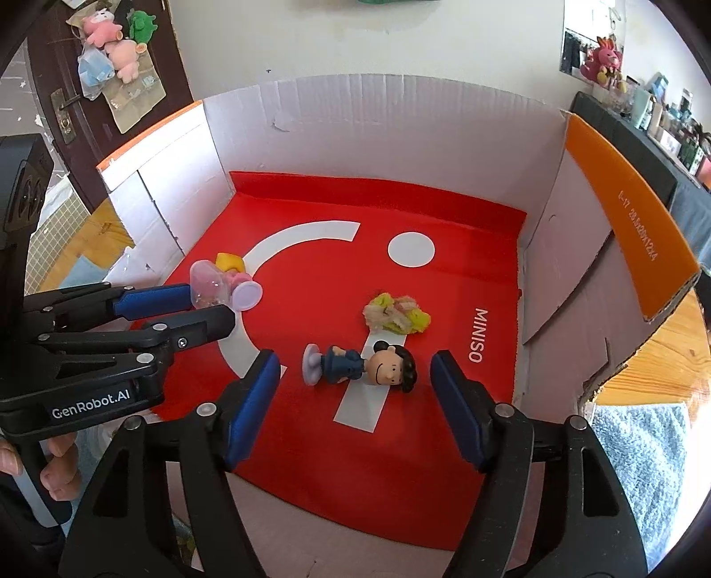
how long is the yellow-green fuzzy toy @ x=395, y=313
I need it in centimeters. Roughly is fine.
I'd guess 4 cm.
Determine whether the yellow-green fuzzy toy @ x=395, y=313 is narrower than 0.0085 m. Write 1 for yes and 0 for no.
0
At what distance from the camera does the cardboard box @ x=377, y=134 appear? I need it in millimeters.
The depth is 166 mm.
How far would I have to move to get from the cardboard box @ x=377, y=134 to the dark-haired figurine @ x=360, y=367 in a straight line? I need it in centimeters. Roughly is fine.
Roughly 15 cm.
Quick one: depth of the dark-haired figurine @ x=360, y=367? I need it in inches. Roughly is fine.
Close to 5 in.
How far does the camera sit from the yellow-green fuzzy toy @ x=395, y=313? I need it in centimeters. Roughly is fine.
Roughly 14 cm from the viewpoint.
